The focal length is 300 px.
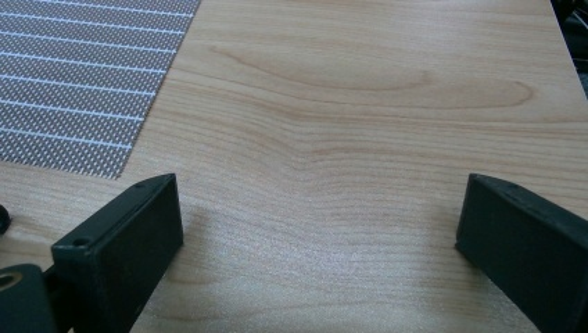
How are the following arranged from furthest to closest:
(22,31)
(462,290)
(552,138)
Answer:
(22,31), (552,138), (462,290)

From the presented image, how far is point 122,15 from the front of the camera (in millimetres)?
147

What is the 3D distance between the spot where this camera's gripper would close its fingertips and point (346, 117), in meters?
0.029

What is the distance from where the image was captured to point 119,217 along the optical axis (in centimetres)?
6.2

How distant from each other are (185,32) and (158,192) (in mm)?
99

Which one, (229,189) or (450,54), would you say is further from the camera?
(450,54)

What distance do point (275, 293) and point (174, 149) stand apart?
6.4cm

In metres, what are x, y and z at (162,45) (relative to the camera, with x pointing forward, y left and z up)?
(0.137, 0.060, 0.055)

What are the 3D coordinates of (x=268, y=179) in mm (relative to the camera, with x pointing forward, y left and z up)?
(108, 9, -5)

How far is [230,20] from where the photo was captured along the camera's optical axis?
145mm

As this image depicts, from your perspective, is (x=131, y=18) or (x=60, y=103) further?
(x=131, y=18)

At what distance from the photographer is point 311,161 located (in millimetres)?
111

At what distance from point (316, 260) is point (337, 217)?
0.052 feet

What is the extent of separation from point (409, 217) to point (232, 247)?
6.0 cm

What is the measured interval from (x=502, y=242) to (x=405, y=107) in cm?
6.6

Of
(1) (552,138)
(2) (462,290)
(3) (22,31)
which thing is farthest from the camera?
(3) (22,31)

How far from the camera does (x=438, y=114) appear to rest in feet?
0.394

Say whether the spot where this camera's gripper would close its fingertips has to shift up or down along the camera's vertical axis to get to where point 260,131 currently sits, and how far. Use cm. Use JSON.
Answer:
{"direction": "up", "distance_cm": 2.0}

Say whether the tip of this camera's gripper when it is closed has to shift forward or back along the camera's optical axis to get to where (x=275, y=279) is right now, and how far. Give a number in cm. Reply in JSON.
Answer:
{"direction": "back", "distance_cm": 2.0}

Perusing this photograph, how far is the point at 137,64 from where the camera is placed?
0.433 ft

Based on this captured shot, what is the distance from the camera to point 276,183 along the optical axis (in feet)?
0.350

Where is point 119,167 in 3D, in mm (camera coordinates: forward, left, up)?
(109, 63, 0)

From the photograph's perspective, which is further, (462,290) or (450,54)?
(450,54)

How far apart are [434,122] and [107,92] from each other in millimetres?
134

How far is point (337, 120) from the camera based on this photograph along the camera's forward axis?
0.119m

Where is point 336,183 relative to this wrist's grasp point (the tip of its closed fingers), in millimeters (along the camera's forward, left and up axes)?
(-6, -6, 0)

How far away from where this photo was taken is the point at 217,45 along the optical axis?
0.138m
